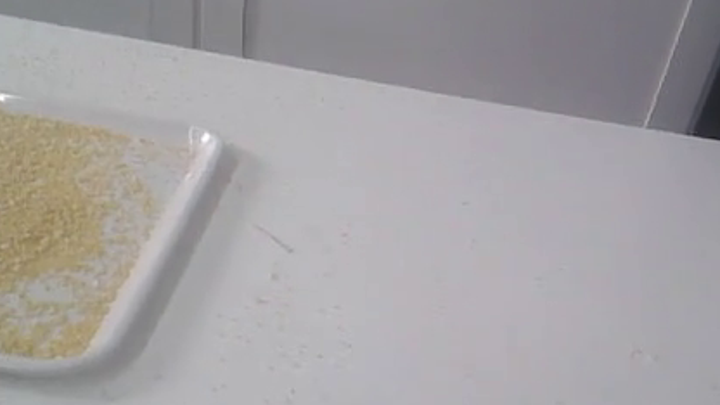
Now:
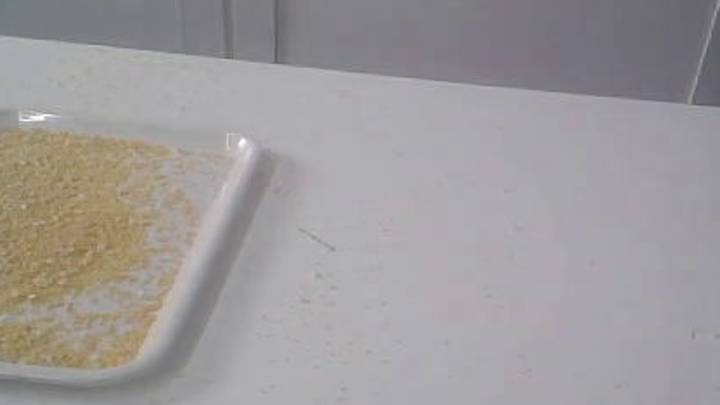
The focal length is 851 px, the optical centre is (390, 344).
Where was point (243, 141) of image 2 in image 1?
[206, 135]
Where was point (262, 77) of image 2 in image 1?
[229, 71]
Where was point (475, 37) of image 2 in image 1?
[443, 45]
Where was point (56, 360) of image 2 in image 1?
[5, 348]
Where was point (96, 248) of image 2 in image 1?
[52, 235]
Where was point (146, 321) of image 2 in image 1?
[99, 312]
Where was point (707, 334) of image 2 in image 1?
[646, 356]
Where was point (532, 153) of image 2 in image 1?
[491, 167]
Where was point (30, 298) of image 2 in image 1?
out of view
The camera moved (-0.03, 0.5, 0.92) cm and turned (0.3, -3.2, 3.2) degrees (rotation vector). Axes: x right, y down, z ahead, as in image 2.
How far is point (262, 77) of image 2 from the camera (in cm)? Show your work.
In image 1: (229, 71)
Lens distortion: small
Corrected for the turn = (229, 71) rotated by (-0.3, 3.2, -3.2) degrees = (263, 86)
Shift in y = 86 - 77 = 9 px, too small to triangulate
Depth by eye ~ 66.7 cm
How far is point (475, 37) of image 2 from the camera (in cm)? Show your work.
In image 1: (443, 45)
Lens distortion: small
Corrected for the turn = (443, 45) rotated by (-0.3, 3.2, -3.2) degrees = (474, 45)
Shift in y = 45 - 37 = 8 px, too small to triangulate
Depth by eye ~ 93.4 cm
